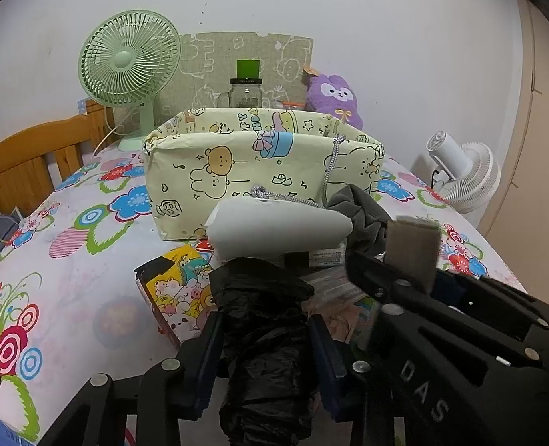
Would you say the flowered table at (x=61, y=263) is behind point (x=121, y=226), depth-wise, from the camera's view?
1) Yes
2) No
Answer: 2
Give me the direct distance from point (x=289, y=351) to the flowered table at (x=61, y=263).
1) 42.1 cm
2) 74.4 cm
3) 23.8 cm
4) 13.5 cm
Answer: 3
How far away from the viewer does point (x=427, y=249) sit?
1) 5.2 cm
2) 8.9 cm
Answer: 2
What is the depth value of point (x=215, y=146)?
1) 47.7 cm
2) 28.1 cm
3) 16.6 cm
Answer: 3
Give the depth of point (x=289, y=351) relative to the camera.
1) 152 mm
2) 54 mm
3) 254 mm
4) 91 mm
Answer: 4
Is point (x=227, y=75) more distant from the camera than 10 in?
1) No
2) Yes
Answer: 2
